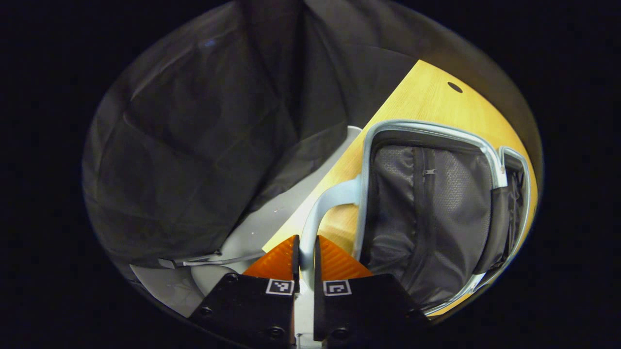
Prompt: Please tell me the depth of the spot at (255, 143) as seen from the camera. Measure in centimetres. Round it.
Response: 57 cm

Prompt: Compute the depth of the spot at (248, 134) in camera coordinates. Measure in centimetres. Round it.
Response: 52 cm

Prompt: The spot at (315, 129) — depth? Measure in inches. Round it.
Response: 30 in

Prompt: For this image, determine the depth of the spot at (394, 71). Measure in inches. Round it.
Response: 17 in

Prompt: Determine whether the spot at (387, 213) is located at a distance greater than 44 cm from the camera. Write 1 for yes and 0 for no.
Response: 0

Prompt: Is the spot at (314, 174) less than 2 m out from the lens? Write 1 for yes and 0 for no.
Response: 1

